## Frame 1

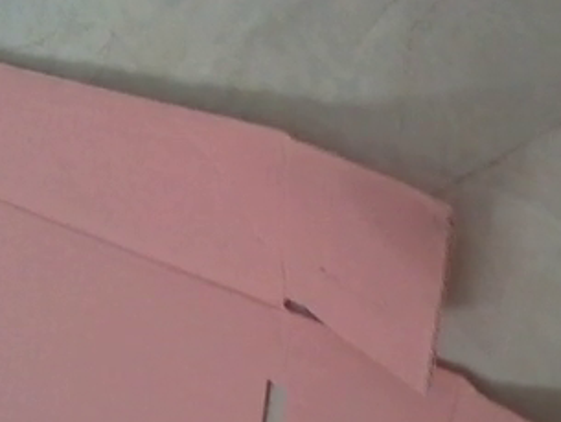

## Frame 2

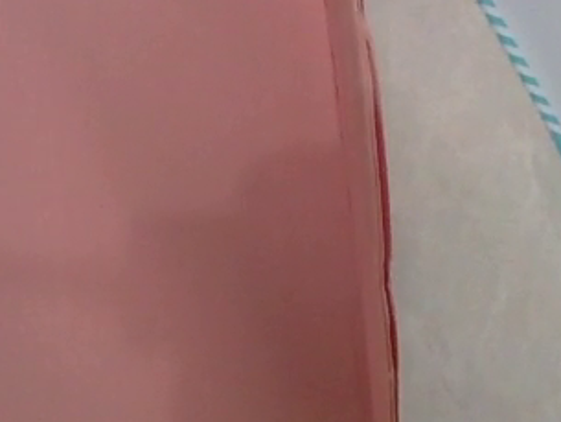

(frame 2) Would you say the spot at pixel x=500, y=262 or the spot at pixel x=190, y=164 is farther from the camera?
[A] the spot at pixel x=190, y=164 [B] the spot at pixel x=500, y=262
B

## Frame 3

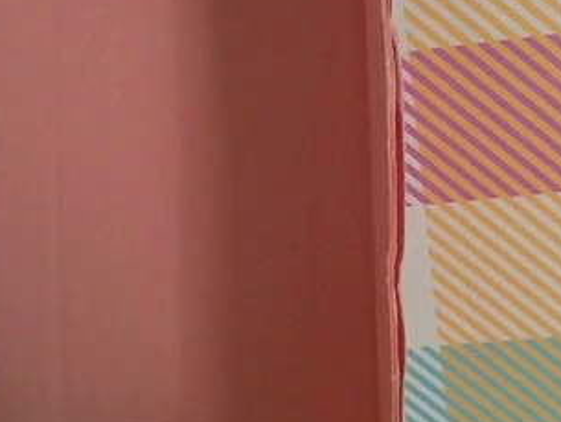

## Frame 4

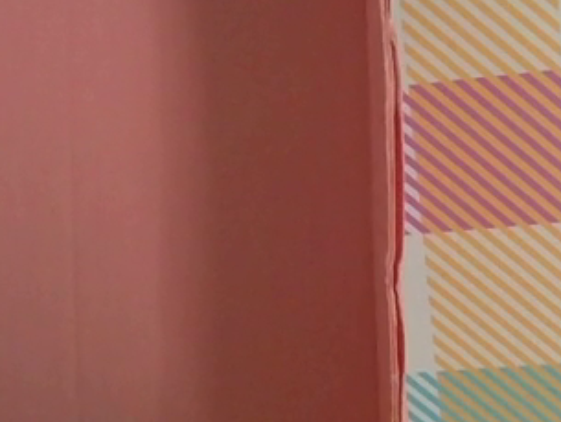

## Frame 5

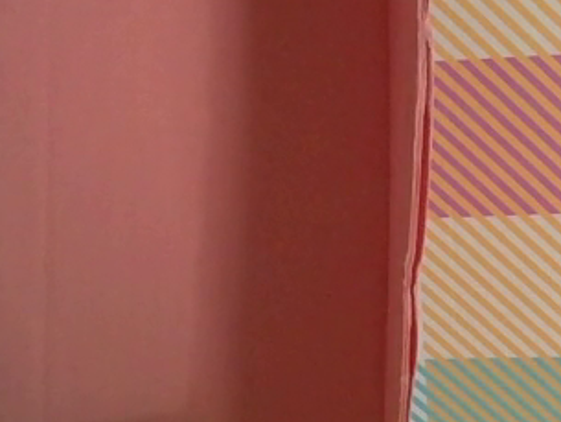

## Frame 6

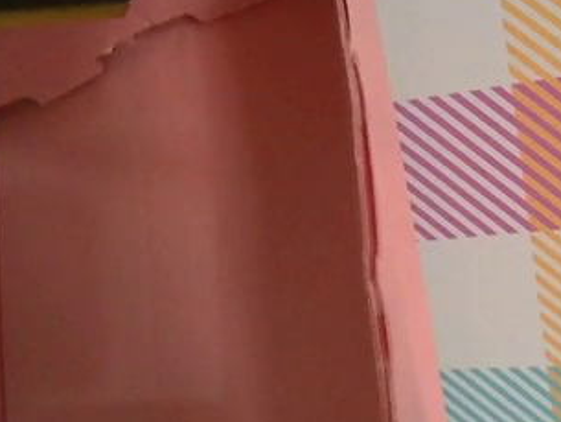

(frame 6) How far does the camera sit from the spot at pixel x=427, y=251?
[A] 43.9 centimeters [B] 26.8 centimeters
A

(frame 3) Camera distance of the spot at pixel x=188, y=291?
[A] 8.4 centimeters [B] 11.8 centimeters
B

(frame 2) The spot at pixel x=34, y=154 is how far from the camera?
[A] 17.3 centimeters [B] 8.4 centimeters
A

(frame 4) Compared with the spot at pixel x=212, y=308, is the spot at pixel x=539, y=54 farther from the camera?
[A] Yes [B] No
A

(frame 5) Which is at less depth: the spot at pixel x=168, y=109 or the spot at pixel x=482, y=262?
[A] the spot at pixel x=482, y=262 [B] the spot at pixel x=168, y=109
B

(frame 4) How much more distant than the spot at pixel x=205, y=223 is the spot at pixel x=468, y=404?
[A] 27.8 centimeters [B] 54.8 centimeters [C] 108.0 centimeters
A

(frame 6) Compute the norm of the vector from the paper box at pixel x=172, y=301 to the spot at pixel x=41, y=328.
3.0 centimeters

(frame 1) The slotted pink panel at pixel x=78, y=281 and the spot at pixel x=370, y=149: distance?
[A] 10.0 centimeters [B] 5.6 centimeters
A

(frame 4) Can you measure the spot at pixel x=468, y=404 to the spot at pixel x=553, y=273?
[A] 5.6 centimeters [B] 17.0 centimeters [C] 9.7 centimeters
C

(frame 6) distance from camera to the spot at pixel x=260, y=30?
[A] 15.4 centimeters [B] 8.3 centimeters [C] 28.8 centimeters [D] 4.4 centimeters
A

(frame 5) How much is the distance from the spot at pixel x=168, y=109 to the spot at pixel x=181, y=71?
0.7 centimeters

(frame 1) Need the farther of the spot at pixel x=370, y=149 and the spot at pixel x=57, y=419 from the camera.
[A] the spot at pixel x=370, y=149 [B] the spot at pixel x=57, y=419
B

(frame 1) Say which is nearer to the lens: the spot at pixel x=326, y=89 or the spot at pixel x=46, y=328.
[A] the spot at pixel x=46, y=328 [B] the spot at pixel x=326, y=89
B

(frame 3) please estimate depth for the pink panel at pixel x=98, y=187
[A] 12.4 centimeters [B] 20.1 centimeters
A

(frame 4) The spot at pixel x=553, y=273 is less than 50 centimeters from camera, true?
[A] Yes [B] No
A

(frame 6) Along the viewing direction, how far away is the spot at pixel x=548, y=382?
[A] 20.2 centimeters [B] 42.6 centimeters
B

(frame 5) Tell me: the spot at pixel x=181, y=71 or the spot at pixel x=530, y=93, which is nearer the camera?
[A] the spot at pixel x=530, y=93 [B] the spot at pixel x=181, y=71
B

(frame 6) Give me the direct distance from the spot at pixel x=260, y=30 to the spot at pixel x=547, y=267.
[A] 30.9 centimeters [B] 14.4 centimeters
A

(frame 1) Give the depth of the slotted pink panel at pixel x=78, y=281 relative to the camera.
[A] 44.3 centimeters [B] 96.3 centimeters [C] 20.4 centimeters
C

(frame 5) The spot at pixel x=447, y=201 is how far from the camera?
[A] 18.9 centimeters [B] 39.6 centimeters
B

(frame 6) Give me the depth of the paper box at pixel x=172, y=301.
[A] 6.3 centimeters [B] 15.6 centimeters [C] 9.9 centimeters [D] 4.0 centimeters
B

